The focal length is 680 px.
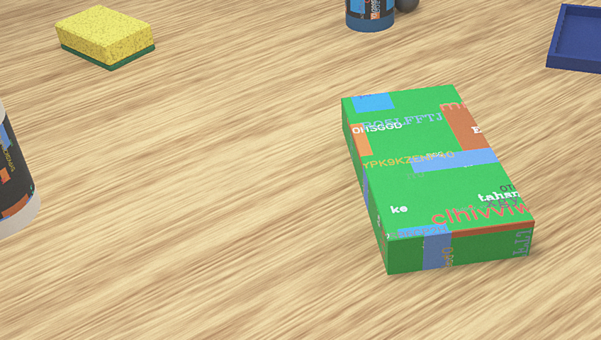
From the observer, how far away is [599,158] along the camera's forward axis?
51.0 cm

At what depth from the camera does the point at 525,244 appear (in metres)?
0.428

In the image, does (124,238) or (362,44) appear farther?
(362,44)

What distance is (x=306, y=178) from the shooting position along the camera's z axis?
1.693 ft

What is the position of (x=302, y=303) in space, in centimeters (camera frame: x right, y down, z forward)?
(0.1, 8.3, 41.7)

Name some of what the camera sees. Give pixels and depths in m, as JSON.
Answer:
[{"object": "sponge", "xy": [105, 37], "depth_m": 0.669}, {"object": "box", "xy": [432, 181], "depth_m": 0.453}]

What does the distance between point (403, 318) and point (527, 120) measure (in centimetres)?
23.7

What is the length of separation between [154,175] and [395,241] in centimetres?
21.4

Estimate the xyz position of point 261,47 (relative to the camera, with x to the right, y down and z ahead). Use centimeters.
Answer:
(-4.0, -12.5, 69.3)

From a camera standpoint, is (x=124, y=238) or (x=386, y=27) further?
(x=386, y=27)

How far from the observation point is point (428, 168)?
464mm

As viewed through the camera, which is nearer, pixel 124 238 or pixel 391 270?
pixel 391 270

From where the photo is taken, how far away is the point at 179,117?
59.7 centimetres

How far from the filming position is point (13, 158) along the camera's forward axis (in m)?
0.471

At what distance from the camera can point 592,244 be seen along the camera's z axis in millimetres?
440

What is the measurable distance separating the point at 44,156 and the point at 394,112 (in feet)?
0.956

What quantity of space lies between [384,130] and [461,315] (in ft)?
0.520

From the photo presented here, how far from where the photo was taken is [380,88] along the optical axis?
612 mm
